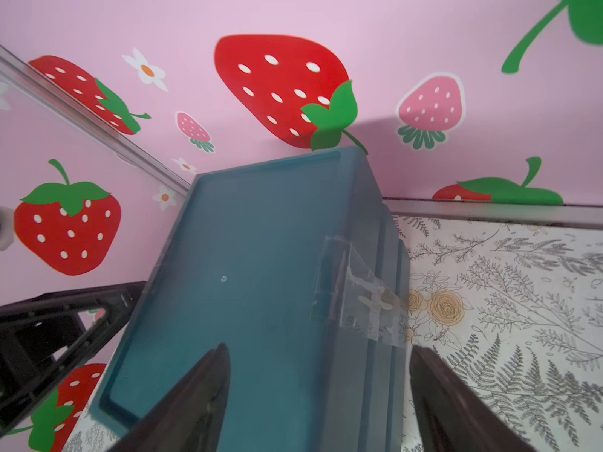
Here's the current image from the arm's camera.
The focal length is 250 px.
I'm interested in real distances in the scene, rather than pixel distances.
How distant is the spot at pixel (370, 368) from the spot at pixel (184, 181)?
=> around 68.3 cm
How distant is the wall located at (386, 125) from the drawer located at (252, 274)?
=> around 23.6 cm
How distant is the spot at pixel (130, 64) from the spot at pixel (212, 261)?
=> around 35.9 cm
How distant is the spot at pixel (540, 131) from the spot at pixel (528, 298)?
=> around 16.4 cm
Can you tell if the drawer located at (252, 274) is more than 13 cm away from the camera? (yes/no)
=> yes
Of the spot at pixel (184, 181) and the spot at pixel (212, 261), which sits deeper in the scene?
=> the spot at pixel (184, 181)
How far from the camera would you say the spot at pixel (87, 25) is?
=> around 35.3 cm
